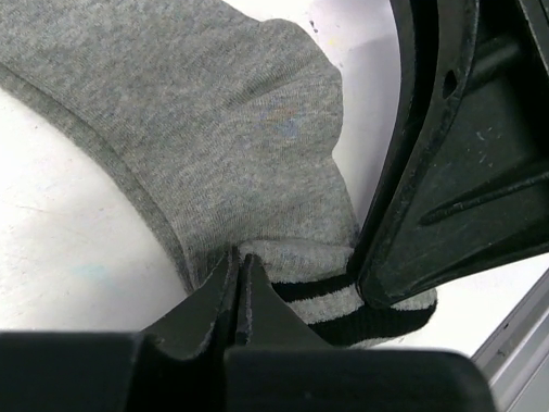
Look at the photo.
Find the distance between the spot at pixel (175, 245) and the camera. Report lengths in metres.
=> 0.147
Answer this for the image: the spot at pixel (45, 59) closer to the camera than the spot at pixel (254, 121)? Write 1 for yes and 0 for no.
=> 1
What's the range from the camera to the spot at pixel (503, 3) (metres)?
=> 0.123
